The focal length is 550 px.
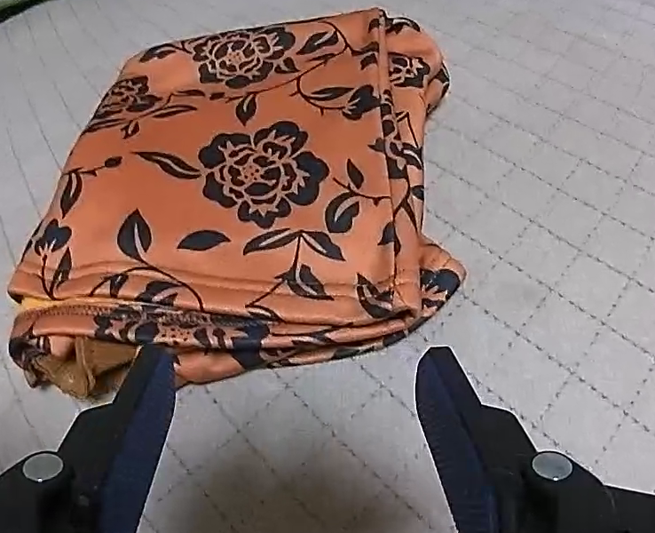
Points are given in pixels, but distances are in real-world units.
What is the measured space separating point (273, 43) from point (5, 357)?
286mm

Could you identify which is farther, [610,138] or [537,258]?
[610,138]

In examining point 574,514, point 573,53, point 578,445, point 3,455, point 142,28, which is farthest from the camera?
point 142,28

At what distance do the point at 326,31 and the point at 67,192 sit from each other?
20.8 centimetres

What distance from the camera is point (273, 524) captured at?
0.766 feet

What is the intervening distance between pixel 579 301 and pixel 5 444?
0.33m

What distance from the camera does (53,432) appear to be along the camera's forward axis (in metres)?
0.27

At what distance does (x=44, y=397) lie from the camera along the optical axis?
285 millimetres

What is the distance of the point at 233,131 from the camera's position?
326 millimetres

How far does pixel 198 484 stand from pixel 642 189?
1.009ft

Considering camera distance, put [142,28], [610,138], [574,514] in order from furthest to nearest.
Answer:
1. [142,28]
2. [610,138]
3. [574,514]

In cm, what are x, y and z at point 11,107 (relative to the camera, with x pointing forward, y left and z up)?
(52.3, 35.2, 17.4)

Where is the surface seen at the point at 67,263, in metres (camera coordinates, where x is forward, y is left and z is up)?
(0.278, 0.142, 0.000)

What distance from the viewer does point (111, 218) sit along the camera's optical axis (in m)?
0.28

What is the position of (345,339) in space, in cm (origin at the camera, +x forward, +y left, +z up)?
(25.6, -0.9, -3.4)

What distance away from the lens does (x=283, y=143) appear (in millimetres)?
312

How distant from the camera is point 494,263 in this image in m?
0.30

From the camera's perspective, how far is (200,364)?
0.26 meters

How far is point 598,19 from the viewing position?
426mm

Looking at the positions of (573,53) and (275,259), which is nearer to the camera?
(275,259)

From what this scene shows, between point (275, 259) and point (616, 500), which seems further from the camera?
point (275, 259)

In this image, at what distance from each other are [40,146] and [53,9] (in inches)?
14.62

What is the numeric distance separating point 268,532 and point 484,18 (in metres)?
0.45
